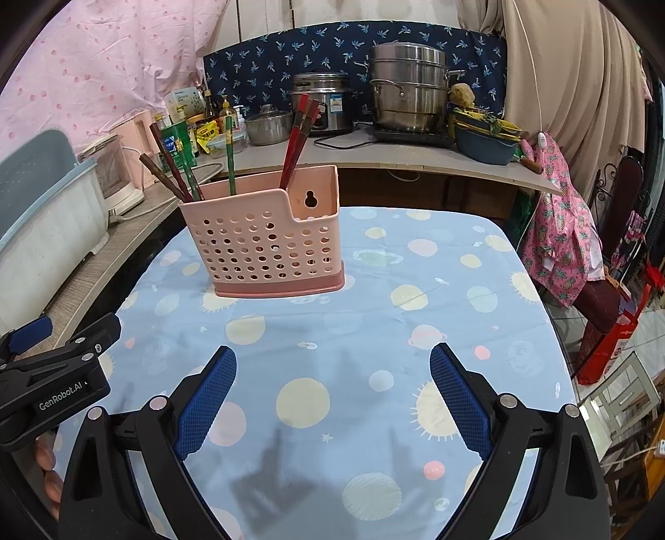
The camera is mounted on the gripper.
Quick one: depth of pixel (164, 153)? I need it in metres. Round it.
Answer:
0.21 metres
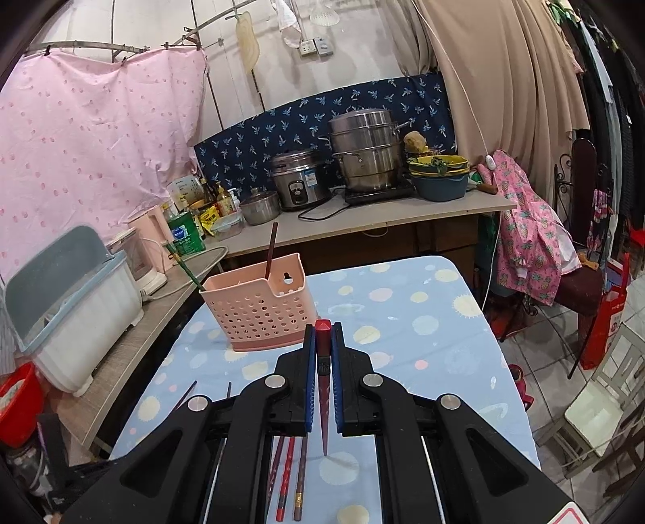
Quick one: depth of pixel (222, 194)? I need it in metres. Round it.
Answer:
1.20 metres
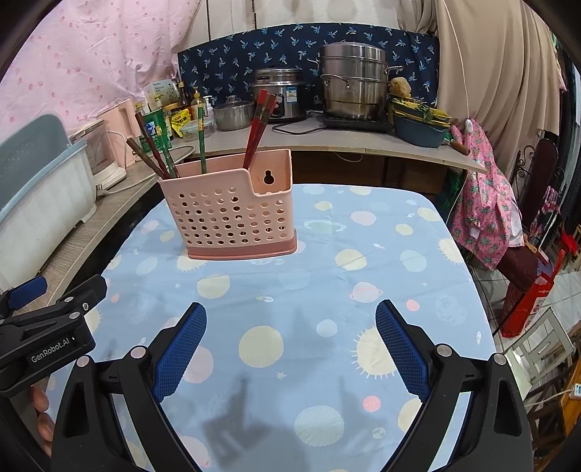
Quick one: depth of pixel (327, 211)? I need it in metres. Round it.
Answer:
0.43 metres
